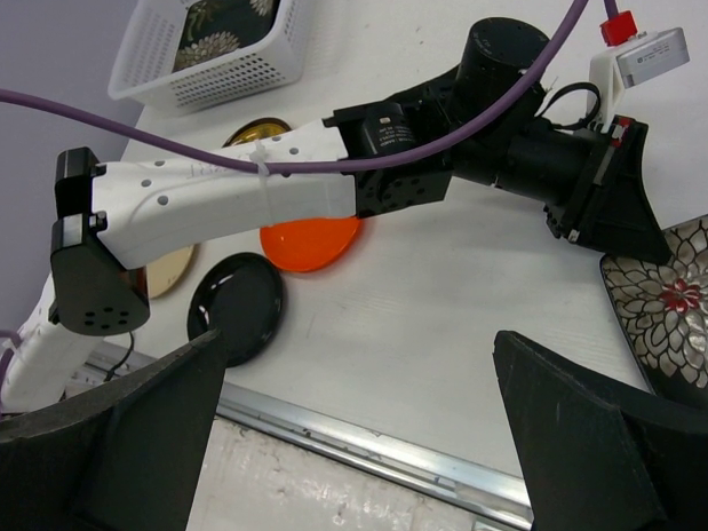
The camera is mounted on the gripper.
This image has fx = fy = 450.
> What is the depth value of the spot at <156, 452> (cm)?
Approximately 9.9 centimeters
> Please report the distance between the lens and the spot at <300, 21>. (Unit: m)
Approximately 0.665 meters
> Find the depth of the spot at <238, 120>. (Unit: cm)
Approximately 71.3 centimeters
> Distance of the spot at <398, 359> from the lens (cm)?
Approximately 45.4 centimeters
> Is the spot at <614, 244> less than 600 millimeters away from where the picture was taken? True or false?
True
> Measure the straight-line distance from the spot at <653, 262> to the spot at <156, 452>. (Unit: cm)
Approximately 39.6 centimeters
